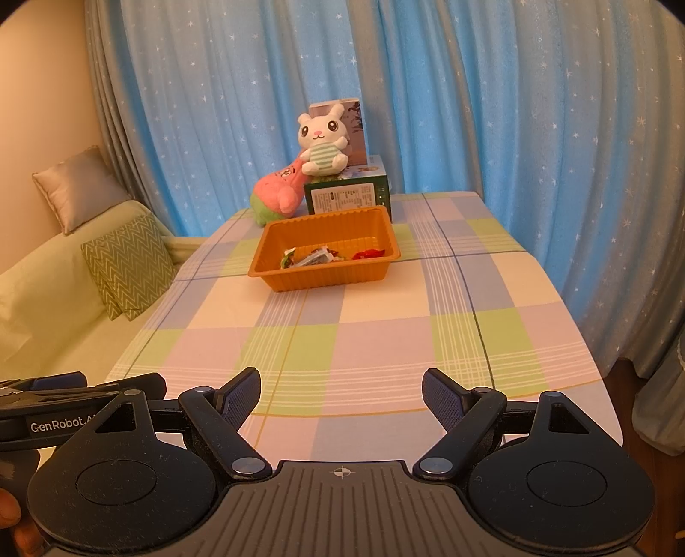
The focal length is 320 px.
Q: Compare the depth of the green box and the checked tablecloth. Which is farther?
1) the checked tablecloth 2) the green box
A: 2
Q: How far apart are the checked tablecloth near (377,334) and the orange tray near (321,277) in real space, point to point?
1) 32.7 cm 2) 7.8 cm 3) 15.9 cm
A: 3
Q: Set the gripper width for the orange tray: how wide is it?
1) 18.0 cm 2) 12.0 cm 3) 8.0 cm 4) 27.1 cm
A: 4
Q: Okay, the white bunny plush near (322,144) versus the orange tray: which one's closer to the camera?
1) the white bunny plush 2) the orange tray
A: 2
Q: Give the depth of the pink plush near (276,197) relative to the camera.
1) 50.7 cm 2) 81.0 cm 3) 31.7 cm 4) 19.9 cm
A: 2
